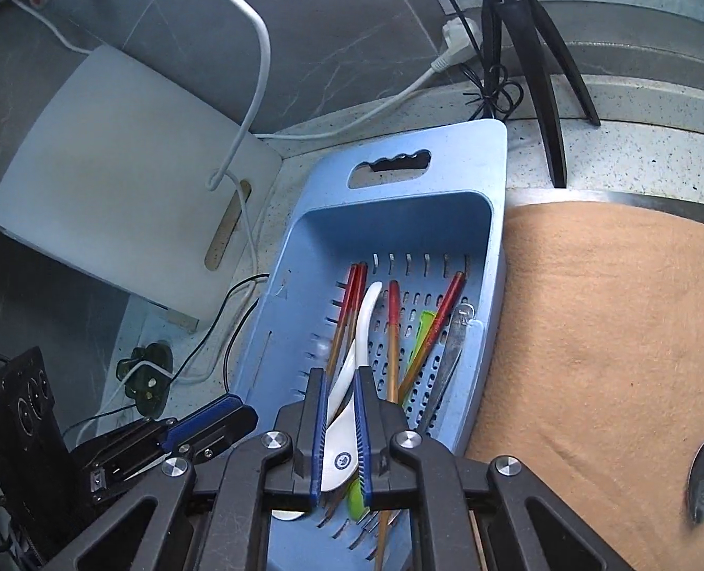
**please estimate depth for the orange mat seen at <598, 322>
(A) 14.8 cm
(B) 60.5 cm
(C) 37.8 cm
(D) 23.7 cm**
A

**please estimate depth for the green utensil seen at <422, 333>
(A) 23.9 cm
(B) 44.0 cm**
A

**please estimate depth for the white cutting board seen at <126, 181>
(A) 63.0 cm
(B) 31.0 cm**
B

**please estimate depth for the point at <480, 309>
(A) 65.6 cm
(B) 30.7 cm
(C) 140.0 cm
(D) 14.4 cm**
D

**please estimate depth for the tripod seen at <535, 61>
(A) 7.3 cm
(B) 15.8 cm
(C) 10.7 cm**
B

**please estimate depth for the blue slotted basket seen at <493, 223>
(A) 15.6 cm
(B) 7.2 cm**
A

